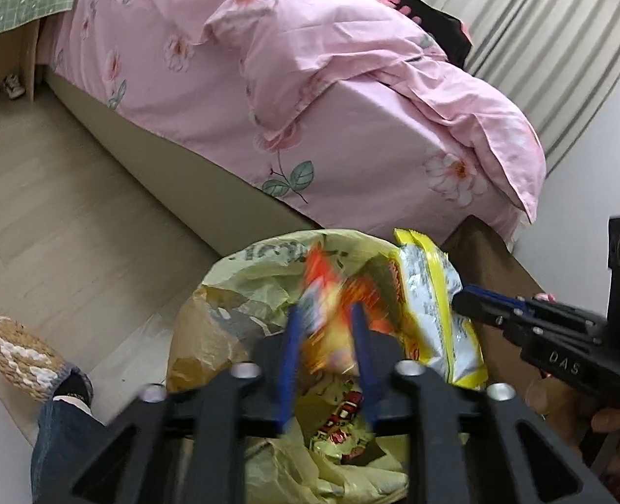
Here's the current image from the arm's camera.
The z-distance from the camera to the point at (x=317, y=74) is 0.41 meters.
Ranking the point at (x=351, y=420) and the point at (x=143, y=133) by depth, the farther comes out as the point at (x=143, y=133).
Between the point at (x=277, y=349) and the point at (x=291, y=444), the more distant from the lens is the point at (x=291, y=444).
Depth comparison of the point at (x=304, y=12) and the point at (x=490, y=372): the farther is the point at (x=304, y=12).
